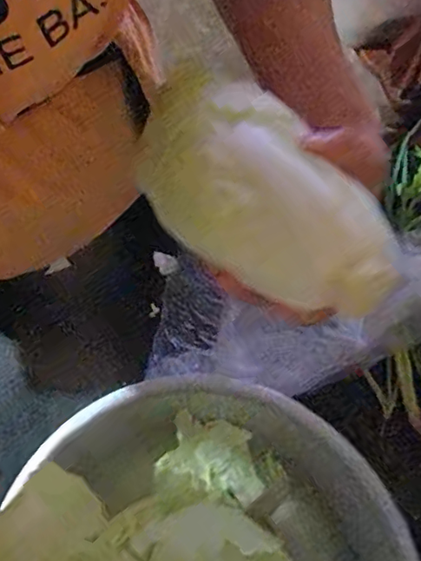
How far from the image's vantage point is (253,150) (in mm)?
271

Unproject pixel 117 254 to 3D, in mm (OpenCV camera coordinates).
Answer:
(-115, -32, 651)

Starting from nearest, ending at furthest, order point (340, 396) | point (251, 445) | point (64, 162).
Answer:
point (64, 162), point (251, 445), point (340, 396)

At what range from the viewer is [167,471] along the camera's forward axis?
0.534 m

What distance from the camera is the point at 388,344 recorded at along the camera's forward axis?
61.4 centimetres

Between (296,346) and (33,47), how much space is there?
16.35 inches

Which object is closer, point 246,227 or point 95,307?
point 246,227

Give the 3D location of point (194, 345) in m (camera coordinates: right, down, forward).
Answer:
(-0.020, 0.073, 0.616)

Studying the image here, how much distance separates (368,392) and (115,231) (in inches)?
13.71

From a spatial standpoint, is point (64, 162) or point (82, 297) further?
point (82, 297)

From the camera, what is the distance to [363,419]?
606 mm

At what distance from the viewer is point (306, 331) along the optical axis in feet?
1.870

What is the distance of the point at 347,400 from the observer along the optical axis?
0.613 m

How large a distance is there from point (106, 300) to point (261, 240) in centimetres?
41.8

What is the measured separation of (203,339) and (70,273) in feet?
0.614

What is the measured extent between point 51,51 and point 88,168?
13.4 cm

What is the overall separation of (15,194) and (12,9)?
6.73 inches

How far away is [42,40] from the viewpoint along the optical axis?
26.0cm

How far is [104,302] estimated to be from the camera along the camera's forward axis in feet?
2.129

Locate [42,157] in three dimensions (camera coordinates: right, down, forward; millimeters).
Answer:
(-119, -87, 367)

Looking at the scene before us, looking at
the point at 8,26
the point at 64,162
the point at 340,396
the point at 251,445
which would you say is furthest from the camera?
the point at 340,396

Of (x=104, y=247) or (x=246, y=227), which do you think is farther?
(x=104, y=247)

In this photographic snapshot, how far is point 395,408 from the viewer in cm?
60.0
